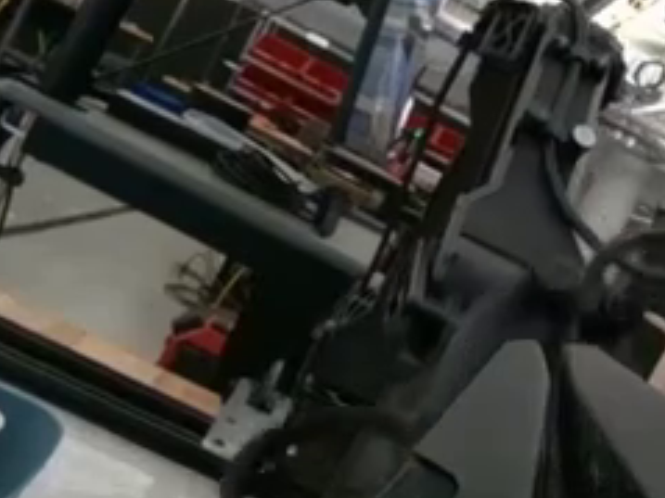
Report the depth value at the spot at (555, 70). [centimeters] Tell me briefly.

Relative to the camera, the spot at (555, 70) sits at a depth of 44.6 cm.

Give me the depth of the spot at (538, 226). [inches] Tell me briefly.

The camera sees the spot at (538, 226) at a depth of 15.0 in.

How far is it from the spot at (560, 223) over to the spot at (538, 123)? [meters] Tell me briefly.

As the crow flies, the spot at (560, 223) to the spot at (538, 123) is 0.059 m.

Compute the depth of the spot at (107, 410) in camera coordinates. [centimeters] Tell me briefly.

The camera sees the spot at (107, 410) at a depth of 68.2 cm.

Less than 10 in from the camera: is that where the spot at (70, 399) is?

No

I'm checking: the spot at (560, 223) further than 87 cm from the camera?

No

